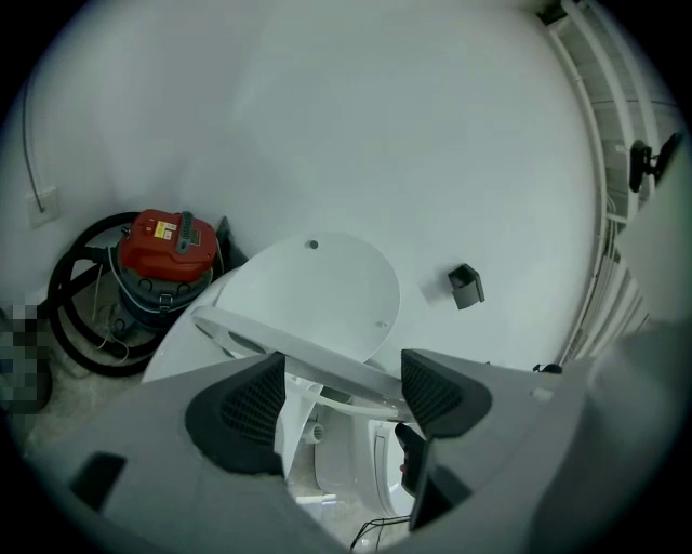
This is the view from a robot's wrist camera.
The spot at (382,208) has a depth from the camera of 56 centimeters.
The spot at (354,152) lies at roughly 47 centimeters from the camera.
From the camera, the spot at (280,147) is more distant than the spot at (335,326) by 9 centimeters.
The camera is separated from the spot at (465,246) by 61 centimeters.
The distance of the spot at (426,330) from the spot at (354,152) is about 92 centimeters.
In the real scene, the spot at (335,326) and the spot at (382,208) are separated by 43 centimeters, point to point.
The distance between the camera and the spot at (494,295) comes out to 73 centimeters.
